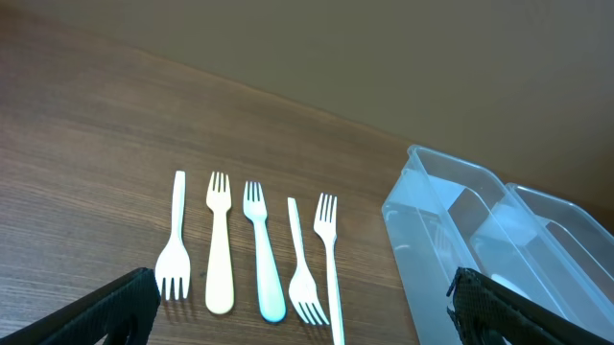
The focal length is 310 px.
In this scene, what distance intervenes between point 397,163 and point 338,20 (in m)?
0.26

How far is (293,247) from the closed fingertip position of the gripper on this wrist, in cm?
23.0

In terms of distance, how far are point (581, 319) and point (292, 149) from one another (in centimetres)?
36.9

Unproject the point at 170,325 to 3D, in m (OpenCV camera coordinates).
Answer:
(-0.099, 0.110, 0.223)

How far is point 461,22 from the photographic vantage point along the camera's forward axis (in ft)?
1.69

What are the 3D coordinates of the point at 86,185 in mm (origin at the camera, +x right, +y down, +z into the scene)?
(-208, 11, 290)

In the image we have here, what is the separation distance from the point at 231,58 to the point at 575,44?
0.60 m

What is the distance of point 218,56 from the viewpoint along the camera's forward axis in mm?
549

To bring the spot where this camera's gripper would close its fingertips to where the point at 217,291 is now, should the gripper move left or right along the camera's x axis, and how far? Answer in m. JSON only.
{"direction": "left", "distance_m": 0.072}

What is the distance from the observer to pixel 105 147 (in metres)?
0.34

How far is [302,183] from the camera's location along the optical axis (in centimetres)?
41.0

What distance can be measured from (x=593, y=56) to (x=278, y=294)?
0.68m

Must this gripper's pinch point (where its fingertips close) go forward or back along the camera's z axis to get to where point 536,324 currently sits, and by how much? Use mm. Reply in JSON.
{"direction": "back", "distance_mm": 33}

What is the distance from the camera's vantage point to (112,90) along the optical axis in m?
0.42

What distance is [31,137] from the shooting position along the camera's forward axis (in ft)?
1.02

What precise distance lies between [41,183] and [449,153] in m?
0.68

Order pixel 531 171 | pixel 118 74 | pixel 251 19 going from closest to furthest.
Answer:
pixel 118 74, pixel 251 19, pixel 531 171

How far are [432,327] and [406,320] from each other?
2.8 cm

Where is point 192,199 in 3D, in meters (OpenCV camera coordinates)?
(-0.120, 0.027, 0.322)

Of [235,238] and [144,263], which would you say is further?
[235,238]

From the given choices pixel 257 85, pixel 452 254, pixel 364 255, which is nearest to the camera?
pixel 452 254

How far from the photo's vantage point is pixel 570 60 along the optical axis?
0.55 m

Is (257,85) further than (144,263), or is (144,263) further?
(257,85)

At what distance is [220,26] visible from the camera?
520 mm

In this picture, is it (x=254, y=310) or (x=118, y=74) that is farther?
(x=118, y=74)

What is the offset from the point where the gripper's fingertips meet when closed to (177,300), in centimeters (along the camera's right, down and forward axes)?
(-9.9, 6.4, 14.3)

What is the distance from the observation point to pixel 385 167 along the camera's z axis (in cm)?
52.5
